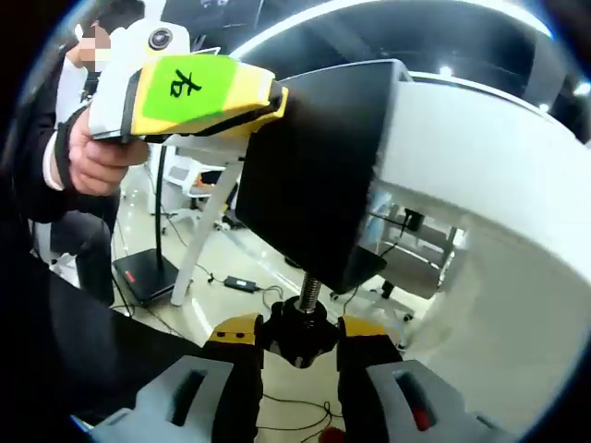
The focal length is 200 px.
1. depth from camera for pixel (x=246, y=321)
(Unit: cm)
Roughly 9.0 centimeters
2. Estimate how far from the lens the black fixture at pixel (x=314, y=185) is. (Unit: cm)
Roughly 4.8 centimeters
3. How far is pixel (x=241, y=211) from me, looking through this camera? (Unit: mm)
Roughly 70 millimeters
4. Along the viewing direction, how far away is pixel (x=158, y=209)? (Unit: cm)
Roughly 75.9 centimeters
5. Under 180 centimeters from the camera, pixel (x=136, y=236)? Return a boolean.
True
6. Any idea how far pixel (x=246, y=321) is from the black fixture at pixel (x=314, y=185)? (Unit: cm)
Roughly 8.2 centimeters
